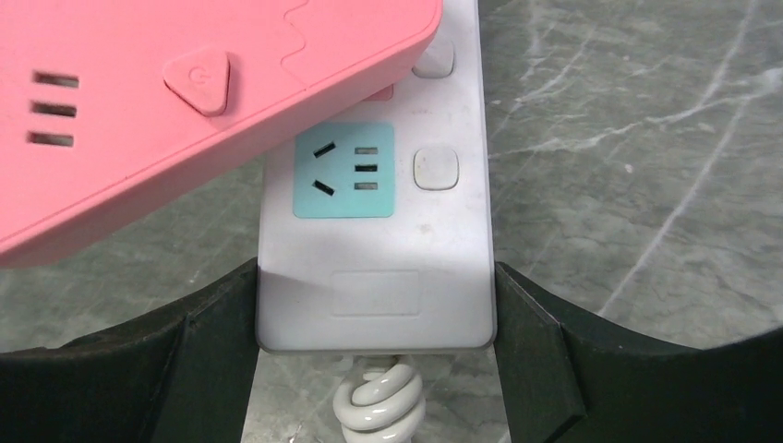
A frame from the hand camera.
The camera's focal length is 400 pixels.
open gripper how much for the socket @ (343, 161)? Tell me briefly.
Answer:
To fit around the socket @ (343, 161), the fingers should spread 33mm.
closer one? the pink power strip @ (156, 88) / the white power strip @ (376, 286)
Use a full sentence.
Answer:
In this photo, of the pink power strip @ (156, 88) and the white power strip @ (376, 286), the one closer to the camera is the pink power strip.
